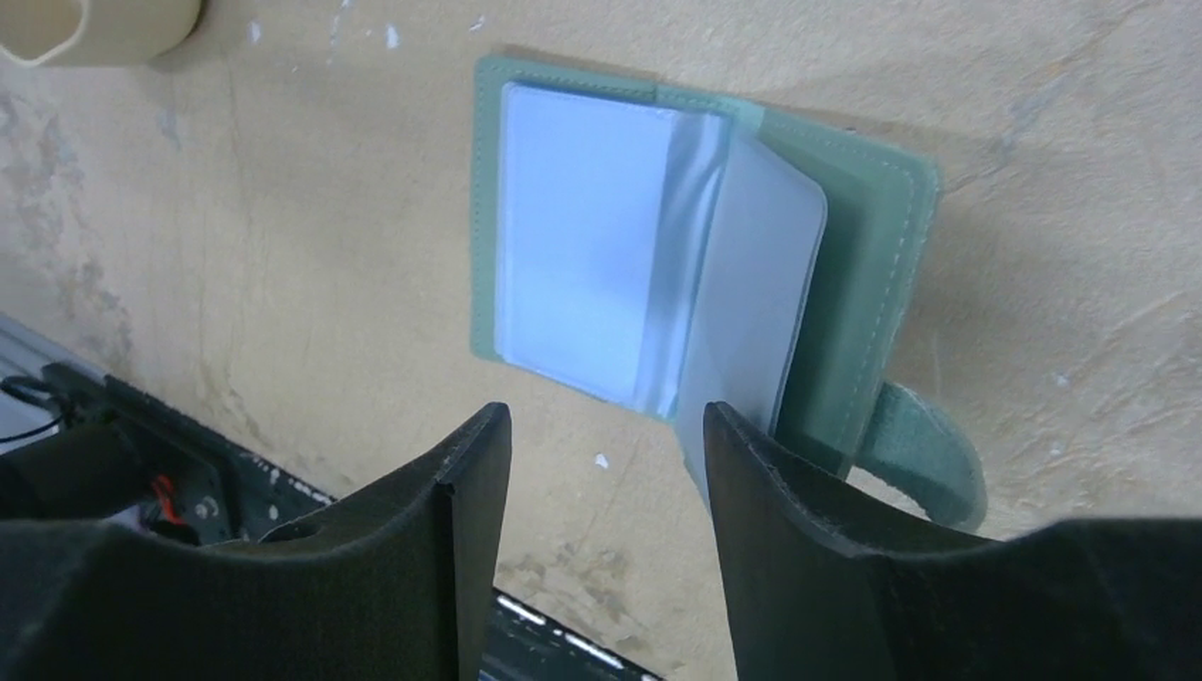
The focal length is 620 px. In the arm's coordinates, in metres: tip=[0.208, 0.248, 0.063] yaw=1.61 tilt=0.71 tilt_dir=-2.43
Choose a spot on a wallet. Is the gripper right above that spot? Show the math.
Wallet: pixel (703, 287)
Spot straight below the gripper: (682, 351)
Error right in the image ≈ 0.007 m
Error up in the image ≈ 0.022 m
Image right, in the arm's axes = (cos(yaw), sin(yaw)) = (cos(1.61), sin(1.61)) = (-0.039, 0.999)
Image up, in the arm's axes = (-sin(yaw), cos(yaw)) = (-0.999, -0.039)
Move = error right · image right + error up · image up = 0.007 · (-0.039, 0.999) + 0.022 · (-0.999, -0.039) = (-0.022, 0.006) m
Goal = tip + move = (0.208, 0.248) + (-0.022, 0.006) = (0.186, 0.254) m
Length of the move = √((-0.022)² + 0.006²) = 0.023 m
Lined up (within 0.02 m)? 0.023 ≥ 0.02, so no
